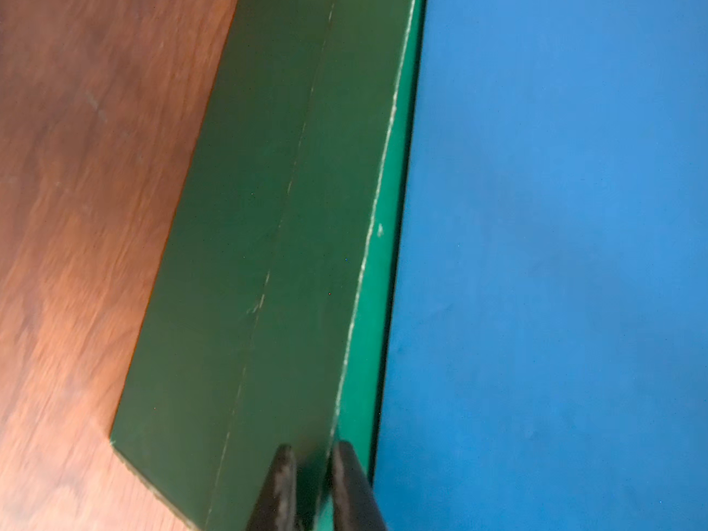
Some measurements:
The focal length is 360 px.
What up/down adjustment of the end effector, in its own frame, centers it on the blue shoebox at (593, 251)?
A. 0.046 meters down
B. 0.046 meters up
B.
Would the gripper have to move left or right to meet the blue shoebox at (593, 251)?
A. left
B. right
B.
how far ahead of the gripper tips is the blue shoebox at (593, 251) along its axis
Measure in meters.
0.018 meters
